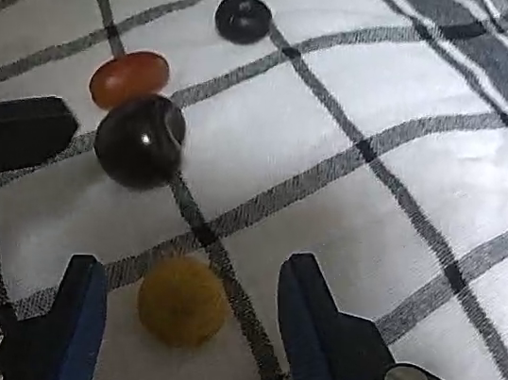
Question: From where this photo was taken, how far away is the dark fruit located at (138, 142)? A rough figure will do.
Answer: 17 cm

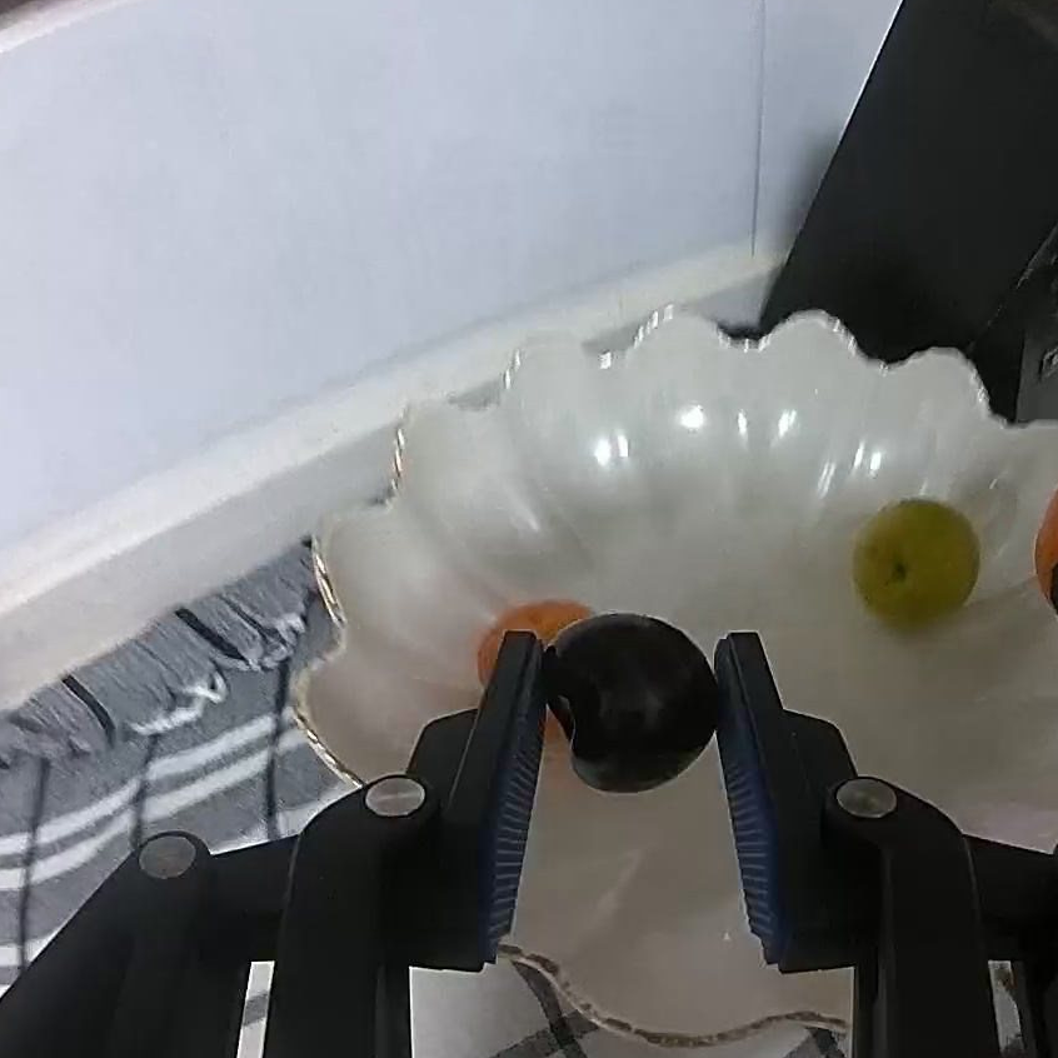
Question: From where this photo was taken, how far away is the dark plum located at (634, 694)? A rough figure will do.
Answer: 11 cm

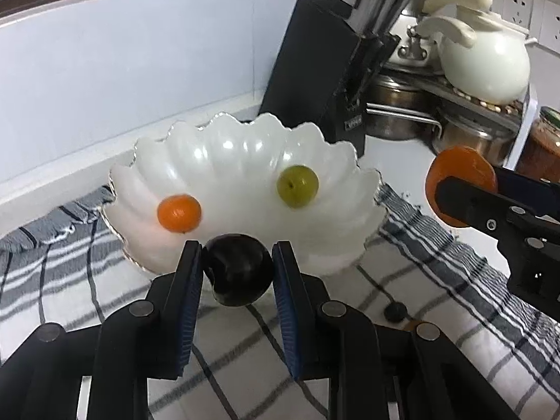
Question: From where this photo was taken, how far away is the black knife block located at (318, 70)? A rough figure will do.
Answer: 38 cm

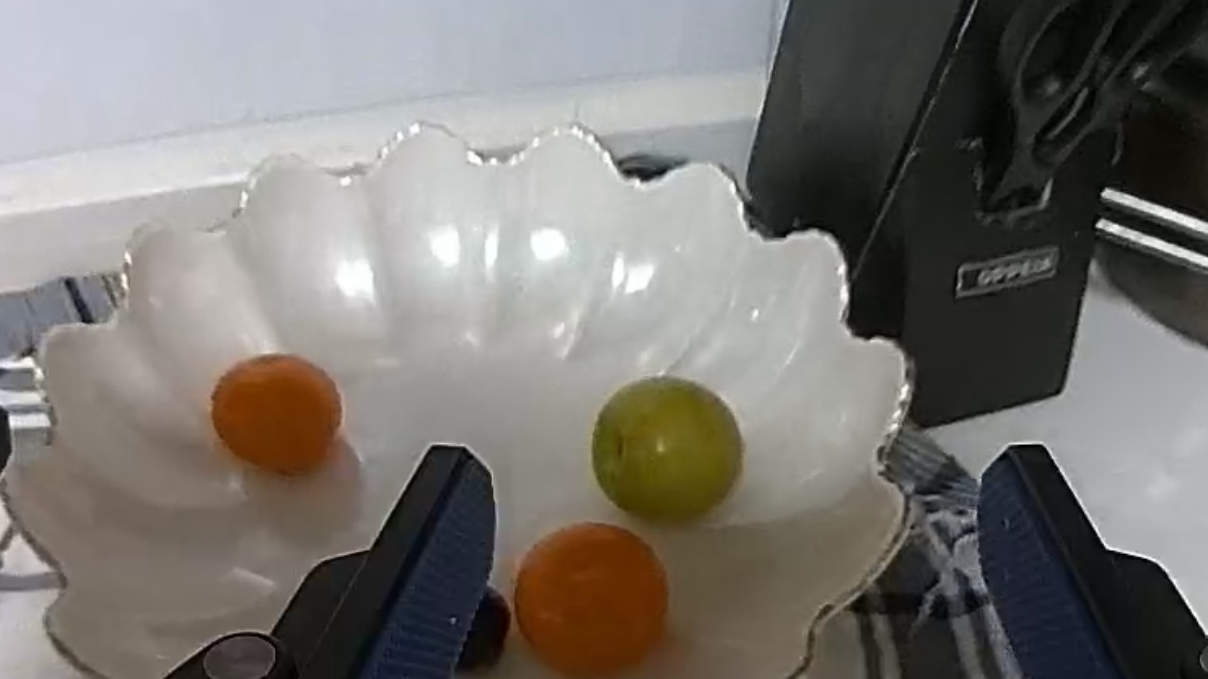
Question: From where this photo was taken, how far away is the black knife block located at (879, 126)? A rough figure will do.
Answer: 33 cm

